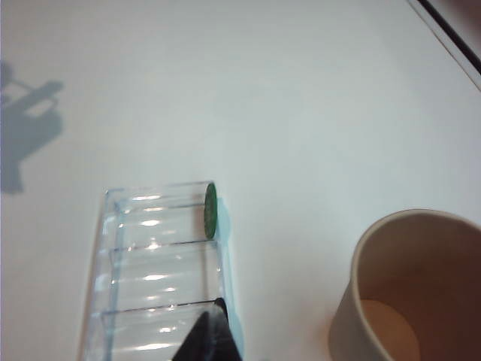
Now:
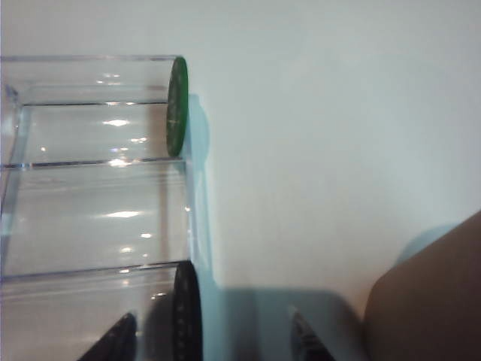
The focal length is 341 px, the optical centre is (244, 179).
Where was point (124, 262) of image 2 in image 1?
[182, 302]
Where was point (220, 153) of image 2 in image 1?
[237, 235]
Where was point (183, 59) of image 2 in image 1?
[213, 184]
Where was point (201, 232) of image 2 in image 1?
[226, 284]
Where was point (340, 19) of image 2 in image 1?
[312, 143]
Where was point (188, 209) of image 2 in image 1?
[219, 270]
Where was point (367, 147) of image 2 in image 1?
[331, 226]
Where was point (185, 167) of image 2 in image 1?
[216, 245]
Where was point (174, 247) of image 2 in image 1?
[211, 293]
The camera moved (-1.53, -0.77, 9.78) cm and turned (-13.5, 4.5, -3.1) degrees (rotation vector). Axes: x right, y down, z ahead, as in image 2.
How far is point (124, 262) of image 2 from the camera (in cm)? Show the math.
Match in image 1: (182, 302)
Lens distortion: small
With the camera's turn undone = (182, 302) rotated by (13.5, -4.5, 3.1) degrees = (154, 214)
Disparity in y = 214 − 262 = -48 px
Pixels from centre = 214 − 179 = 35 px
Depth = (focal length × move down − pixels from centre × move ahead) / disparity = (341 × (-0.77) − 35 × 9.78) / (-48) = (-262.57 − 342.3) / (-48) = -604.87 / (-48) = 12.6 cm
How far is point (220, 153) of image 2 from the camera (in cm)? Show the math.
Match in image 1: (237, 235)
Lens distortion: small
With the camera's turn undone = (237, 235) rotated by (13.5, -4.5, 3.1) degrees = (209, 153)
Disparity in x = 209 − 220 = -11 px
Pixels from centre = 209 − 244 = -35 px
Depth = (focal length × move right − pixels from centre × move ahead) / disparity = (341 × (-1.53) − (-35) × 9.78) / (-11) = (-521.73 − (-342.3)) / (-11) = -179.43 / (-11) = 16.3 cm
